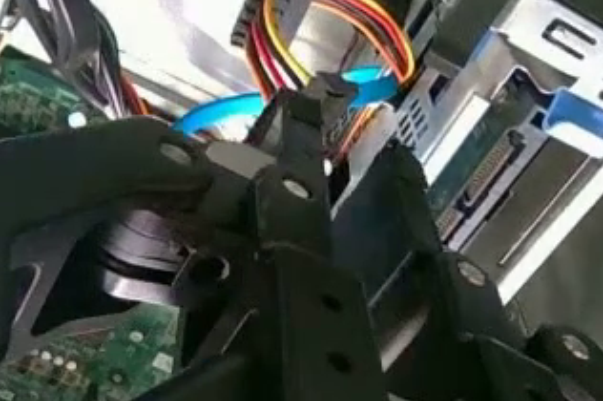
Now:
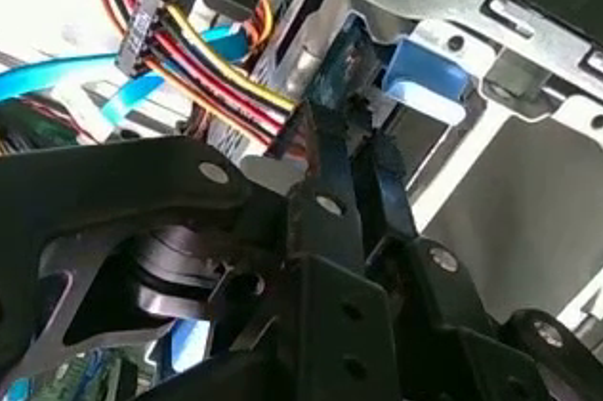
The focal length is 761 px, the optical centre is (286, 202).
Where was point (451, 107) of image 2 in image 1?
[599, 143]
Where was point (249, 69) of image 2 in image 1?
[396, 104]
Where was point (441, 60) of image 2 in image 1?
[591, 106]
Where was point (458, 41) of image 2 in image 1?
out of view
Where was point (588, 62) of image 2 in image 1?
out of view
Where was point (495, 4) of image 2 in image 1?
out of view
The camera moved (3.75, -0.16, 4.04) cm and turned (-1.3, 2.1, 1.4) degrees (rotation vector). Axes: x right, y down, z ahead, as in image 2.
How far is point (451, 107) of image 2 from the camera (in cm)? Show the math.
Same point in image 1: (599, 143)
Lens distortion: small
With the camera's turn undone = (599, 143) rotated by (1.3, -2.1, -1.4) degrees = (566, 119)
Disparity in x = 566 - 451 = 115 px
Pixels from centre = 566 - 286 = 280 px
Depth = (focal length · move right - pixels from centre · move ahead) / disparity = (761 · 3.75 - 280 · 4.04) / 115 = (2853.75 - 1131.2) / 115 = 1722.55 / 115 = 15.0 cm
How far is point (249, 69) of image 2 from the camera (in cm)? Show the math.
Same point in image 1: (396, 104)
Lens distortion: small
With the camera's turn undone = (396, 104) rotated by (1.3, -2.1, -1.4) degrees = (365, 85)
Disparity in x = 365 - 249 = 116 px
Pixels from centre = 365 - 286 = 79 px
Depth = (focal length · move right - pixels from centre · move ahead) / disparity = (761 · 3.75 - 79 · 4.04) / 116 = (2853.75 - 319.16) / 116 = 2534.59 / 116 = 21.8 cm
